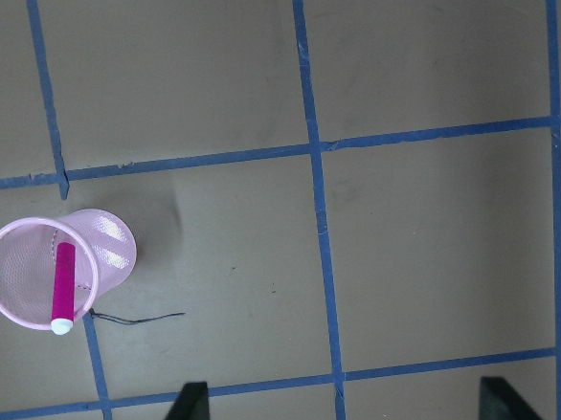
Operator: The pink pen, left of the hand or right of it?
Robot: Left.
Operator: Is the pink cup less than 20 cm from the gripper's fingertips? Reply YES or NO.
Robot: NO.
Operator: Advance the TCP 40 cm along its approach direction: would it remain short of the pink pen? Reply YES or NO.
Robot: NO.
